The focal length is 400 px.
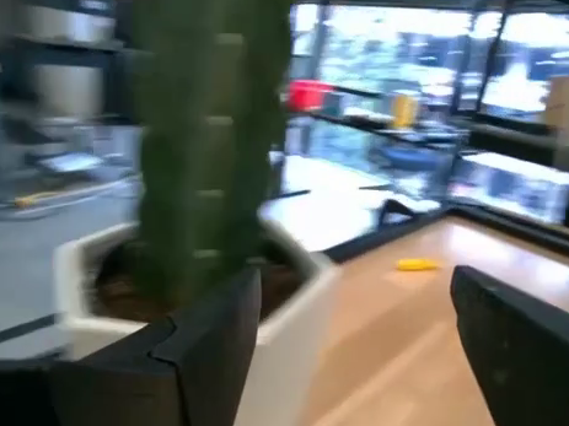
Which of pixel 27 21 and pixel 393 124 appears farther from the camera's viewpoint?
pixel 27 21

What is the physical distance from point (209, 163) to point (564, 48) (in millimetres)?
2926

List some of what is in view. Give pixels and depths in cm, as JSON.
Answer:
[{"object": "white pot", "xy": [288, 307], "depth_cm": 18.4}]

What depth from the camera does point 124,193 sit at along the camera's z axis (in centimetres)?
293.7

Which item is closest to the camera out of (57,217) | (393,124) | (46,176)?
(393,124)

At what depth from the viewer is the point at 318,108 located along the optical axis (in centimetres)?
230.4

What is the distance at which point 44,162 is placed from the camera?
2.87 meters

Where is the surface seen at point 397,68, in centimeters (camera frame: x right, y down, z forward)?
(95.6, -122.3, 330.6)

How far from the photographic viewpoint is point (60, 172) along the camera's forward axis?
2924 mm

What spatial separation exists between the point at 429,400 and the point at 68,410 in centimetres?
33.8

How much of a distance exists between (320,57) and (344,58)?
0.23 m

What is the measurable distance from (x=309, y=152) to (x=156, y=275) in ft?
12.26

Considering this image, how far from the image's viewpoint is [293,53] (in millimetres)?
180

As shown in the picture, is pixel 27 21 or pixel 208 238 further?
pixel 27 21

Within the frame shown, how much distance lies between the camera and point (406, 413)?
0.993 feet

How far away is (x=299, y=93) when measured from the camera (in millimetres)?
2333

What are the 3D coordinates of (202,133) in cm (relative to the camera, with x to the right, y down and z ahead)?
(-3.3, -3.3, 16.6)

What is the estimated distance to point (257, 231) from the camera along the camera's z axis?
0.675 ft
